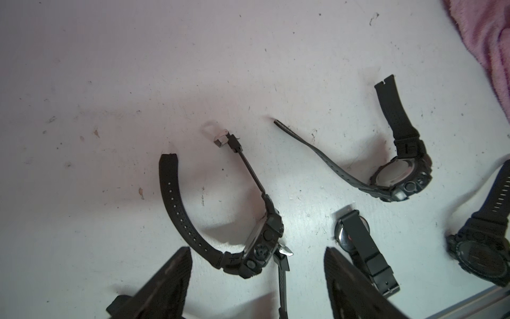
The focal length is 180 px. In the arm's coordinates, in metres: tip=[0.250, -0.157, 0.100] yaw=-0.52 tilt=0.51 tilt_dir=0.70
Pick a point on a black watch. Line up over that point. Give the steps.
Black watch: pixel (263, 242)
Where the gripper would land: (239, 211)
Error right in the picture ≈ 0.013 m
Error up in the picture ≈ -0.010 m
Picture right, in the arm's axes = (cos(yaw), sin(yaw)) = (cos(-0.52), sin(-0.52)) = (0.868, -0.497)
Picture up, in the arm's axes = (-sin(yaw), cos(yaw)) = (0.497, 0.868)
Move = error right × picture right + error up × picture up = 0.013 × (0.868, -0.497) + (-0.010) × (0.497, 0.868) = (0.006, -0.015) m
Goal = tip + move = (0.250, -0.157) + (0.006, -0.015) = (0.256, -0.172) m
Distance to move = √(0.006² + (-0.015)²) = 0.016 m
Lined up before moving (within 0.02 m)? 0.016 < 0.02, so yes
